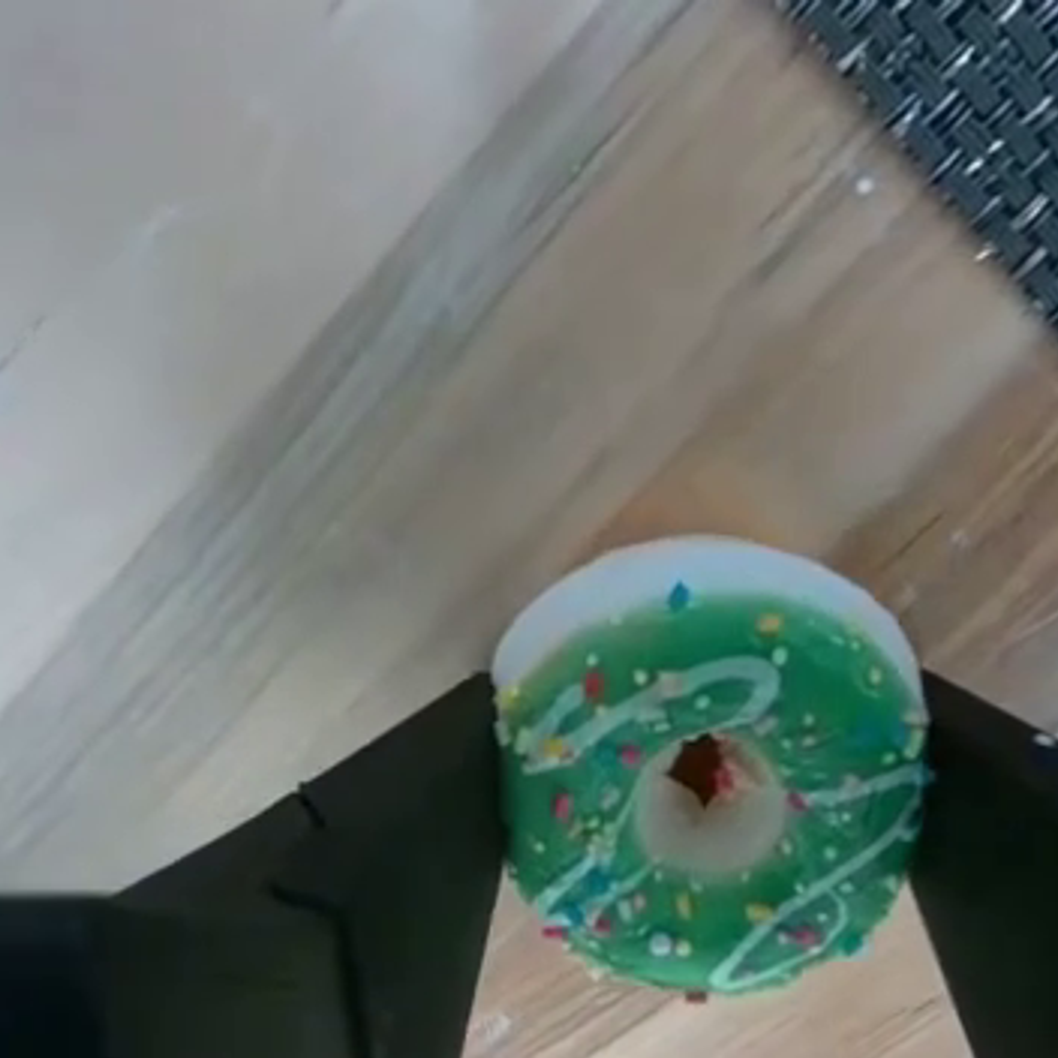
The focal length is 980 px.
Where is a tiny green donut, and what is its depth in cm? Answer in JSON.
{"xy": [707, 888], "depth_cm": 9.7}
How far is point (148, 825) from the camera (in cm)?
12.0
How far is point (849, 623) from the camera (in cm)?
8.8
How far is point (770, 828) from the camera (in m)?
0.10
